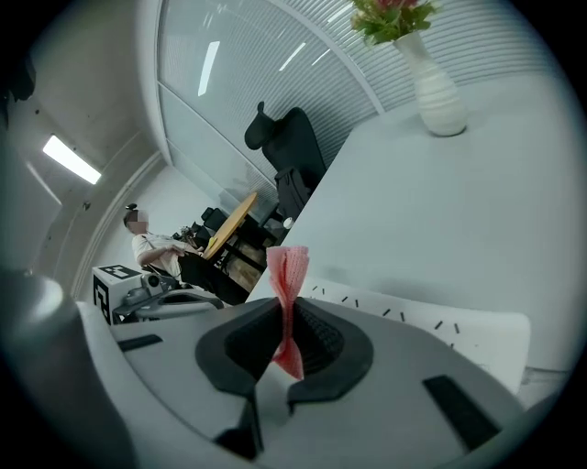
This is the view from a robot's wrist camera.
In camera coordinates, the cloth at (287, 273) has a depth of 0.098 metres.
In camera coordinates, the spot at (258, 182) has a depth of 1.548 metres.
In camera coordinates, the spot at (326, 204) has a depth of 0.327 metres.
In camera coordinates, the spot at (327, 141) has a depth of 0.767 metres.
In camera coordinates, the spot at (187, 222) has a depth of 2.891 metres.
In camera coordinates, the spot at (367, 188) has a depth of 0.257 metres.
